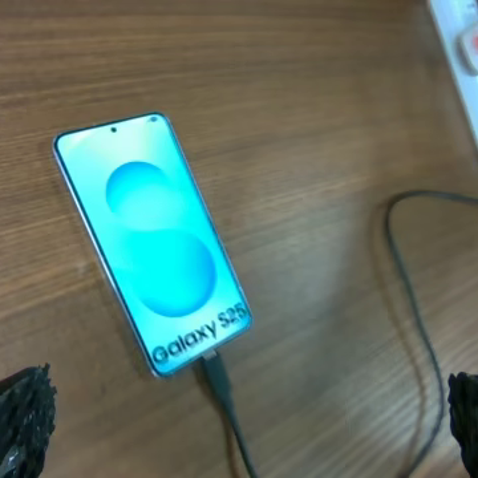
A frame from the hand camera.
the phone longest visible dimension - 5.6 inches
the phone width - 2.7 inches
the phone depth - 9.7 inches
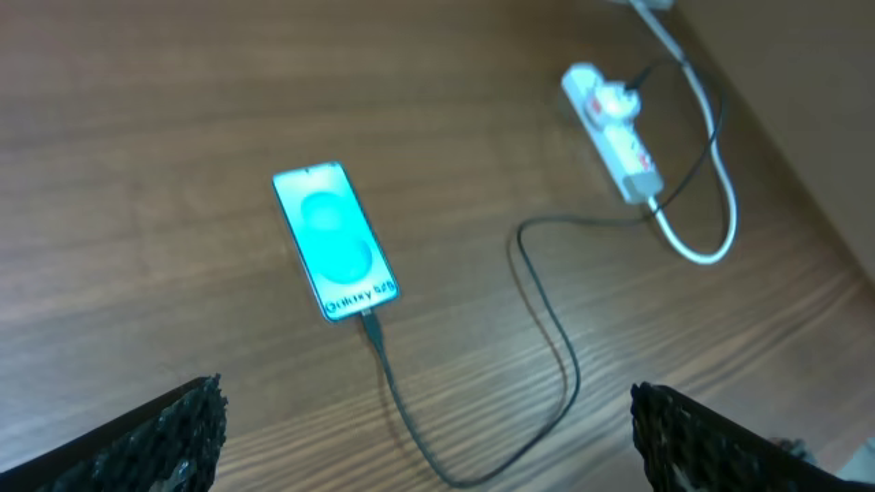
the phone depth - 15.1 inches
